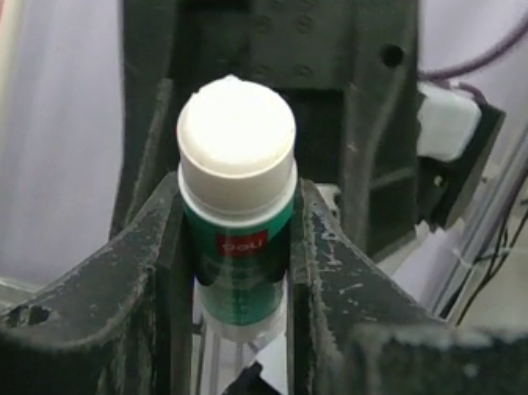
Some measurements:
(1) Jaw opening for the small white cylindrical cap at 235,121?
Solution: 1.6 cm
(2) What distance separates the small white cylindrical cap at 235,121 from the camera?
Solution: 9.7 cm
